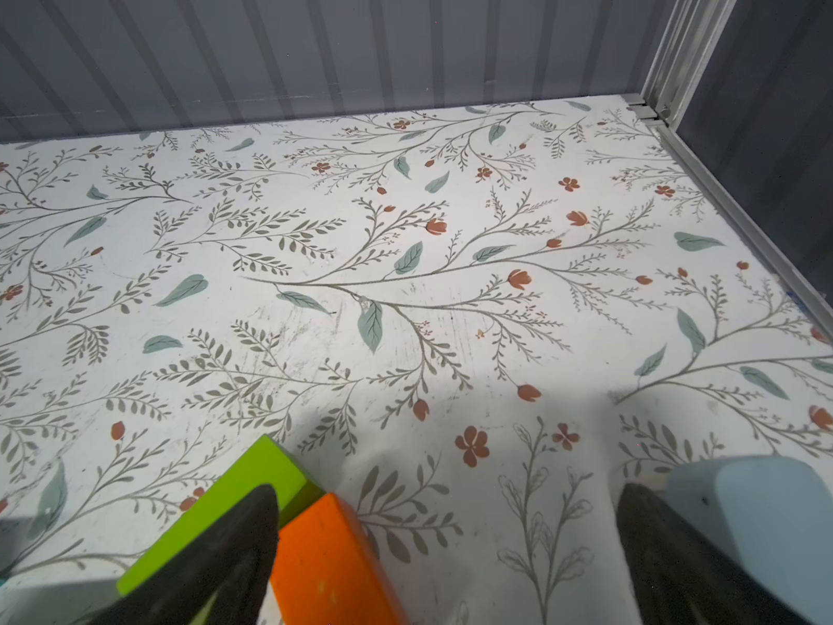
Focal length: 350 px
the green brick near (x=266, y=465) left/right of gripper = left
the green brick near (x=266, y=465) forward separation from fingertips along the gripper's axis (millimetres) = 36
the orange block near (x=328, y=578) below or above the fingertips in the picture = below
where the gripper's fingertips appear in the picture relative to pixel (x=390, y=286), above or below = below
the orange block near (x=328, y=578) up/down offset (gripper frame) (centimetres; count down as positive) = 4.2
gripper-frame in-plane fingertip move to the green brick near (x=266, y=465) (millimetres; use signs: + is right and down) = -75, 28
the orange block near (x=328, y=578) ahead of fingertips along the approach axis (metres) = 0.005
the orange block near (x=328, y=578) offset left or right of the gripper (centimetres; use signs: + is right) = -4.3
